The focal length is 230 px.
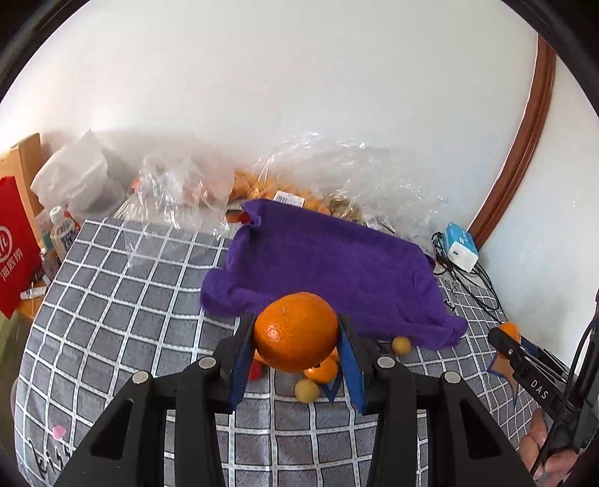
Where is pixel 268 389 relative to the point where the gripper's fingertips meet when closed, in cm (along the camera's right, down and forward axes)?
(-2.7, 9.5, 7.5)

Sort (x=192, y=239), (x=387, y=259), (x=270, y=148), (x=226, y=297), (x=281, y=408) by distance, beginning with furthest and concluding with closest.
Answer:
(x=270, y=148), (x=387, y=259), (x=192, y=239), (x=226, y=297), (x=281, y=408)

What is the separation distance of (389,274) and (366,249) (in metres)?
0.064

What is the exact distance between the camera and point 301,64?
33.4 cm

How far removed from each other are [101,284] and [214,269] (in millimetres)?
168

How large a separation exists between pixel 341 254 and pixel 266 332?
0.305m

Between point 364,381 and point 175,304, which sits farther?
point 175,304

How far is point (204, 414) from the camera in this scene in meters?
0.052

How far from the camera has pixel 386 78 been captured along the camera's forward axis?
1.142ft

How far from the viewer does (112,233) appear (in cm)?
27.2

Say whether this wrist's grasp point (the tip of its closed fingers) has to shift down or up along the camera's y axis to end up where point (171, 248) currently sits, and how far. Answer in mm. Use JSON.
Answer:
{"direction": "up", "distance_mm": 52}

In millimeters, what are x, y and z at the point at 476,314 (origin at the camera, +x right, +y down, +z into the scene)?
(388, 117, 374)

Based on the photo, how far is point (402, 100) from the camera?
0.379 meters

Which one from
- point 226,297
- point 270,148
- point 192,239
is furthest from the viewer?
point 270,148

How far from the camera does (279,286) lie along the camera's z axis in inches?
11.90

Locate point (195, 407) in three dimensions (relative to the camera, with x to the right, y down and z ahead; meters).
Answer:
(-0.030, 0.043, 0.054)

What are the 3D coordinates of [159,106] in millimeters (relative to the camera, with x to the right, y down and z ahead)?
(-301, -340, 357)

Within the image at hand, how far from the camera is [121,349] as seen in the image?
18.0cm

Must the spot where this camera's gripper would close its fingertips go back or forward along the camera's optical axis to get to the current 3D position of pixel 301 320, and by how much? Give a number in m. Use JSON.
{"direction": "back", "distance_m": 0.032}

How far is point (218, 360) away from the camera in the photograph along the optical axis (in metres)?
0.077

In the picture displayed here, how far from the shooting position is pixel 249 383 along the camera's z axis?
0.205 metres

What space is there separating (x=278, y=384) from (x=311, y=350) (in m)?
0.149

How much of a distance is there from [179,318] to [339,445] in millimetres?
222

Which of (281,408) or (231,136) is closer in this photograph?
(281,408)

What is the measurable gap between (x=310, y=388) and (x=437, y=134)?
59.4 centimetres

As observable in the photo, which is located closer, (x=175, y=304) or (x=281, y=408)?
(x=281, y=408)

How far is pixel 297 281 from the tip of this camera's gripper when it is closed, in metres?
0.187
